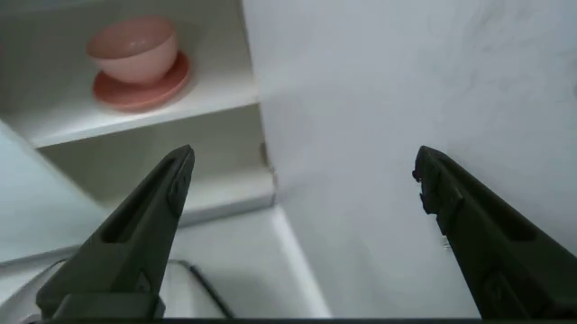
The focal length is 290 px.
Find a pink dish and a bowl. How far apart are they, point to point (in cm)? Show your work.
Pink dish: pixel (132, 98), depth ≈ 45.4 cm
Bowl: pixel (132, 46), depth ≈ 51.1 cm
Gap in the image plane ≈ 11.0 cm
Depth gap = 51.1 − 45.4 = 5.7 cm
Total distance = √(gap in the image plane² + depth gap²) = √(11.0² + 5.7²) = 12.4 cm
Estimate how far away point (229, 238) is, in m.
0.74
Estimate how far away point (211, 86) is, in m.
0.47
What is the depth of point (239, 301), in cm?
66.0
